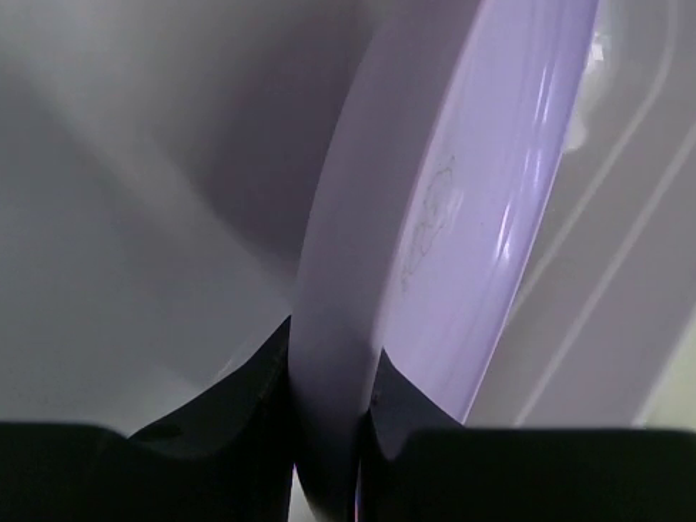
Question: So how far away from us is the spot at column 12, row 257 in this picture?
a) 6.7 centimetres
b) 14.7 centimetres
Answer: b

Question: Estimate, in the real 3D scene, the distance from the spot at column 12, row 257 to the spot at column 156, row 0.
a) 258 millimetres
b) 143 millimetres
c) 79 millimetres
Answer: c

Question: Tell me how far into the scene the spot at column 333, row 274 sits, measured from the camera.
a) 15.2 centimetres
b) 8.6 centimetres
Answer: b

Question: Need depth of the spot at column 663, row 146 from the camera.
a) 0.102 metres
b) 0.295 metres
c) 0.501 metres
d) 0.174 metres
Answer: b

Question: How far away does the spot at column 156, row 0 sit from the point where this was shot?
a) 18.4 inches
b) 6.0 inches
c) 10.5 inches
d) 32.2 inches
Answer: b

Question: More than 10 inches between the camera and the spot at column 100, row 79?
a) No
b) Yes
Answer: a

